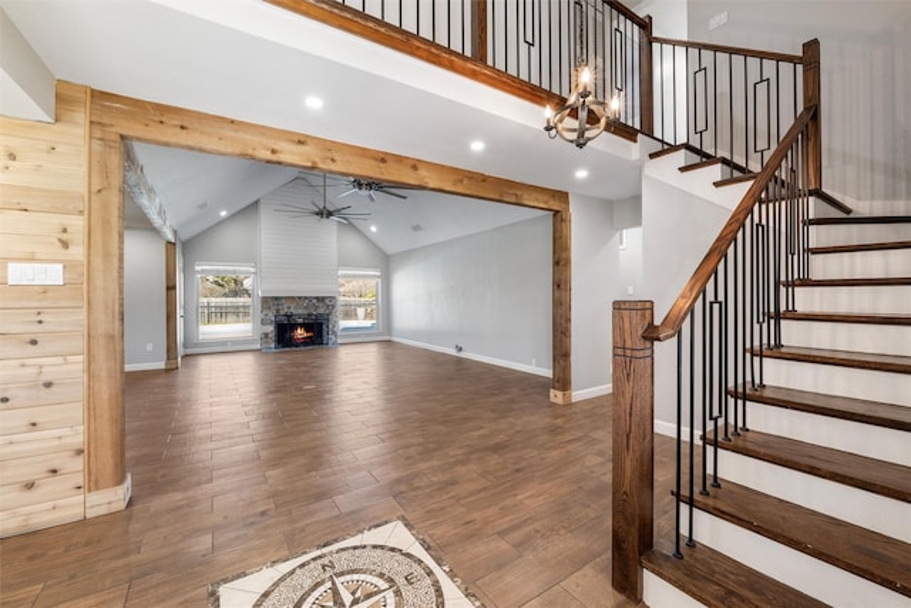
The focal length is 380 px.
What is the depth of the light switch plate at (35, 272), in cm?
215.6
